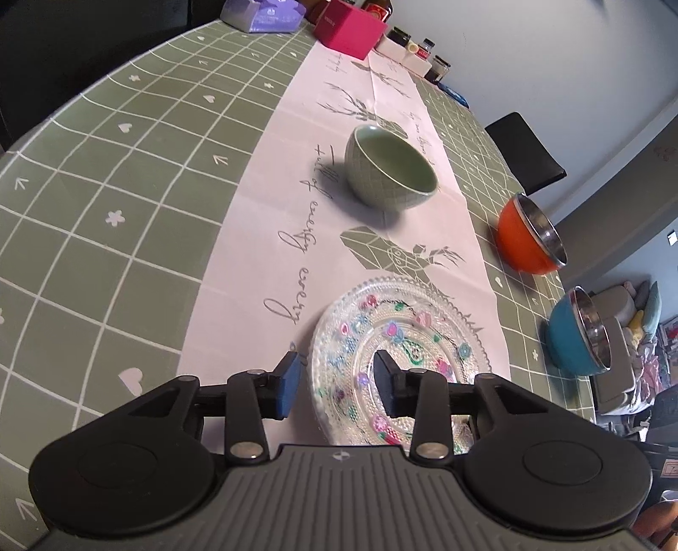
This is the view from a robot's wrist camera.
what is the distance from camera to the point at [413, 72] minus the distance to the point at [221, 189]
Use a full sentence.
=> The camera's distance to the point at [413, 72] is greater than its distance to the point at [221, 189] by 63.6 centimetres.
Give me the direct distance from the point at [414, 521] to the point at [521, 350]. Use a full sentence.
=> As the crow flies, the point at [414, 521] to the point at [521, 350] is 34.7 centimetres.
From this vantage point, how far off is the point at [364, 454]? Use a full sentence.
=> From the look of it, the point at [364, 454] is 5.9 centimetres from the camera.
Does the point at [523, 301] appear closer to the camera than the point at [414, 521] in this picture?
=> no
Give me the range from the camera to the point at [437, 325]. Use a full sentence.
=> The scene depth at the point at [437, 325] is 23.7 centimetres.
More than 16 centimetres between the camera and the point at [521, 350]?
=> yes
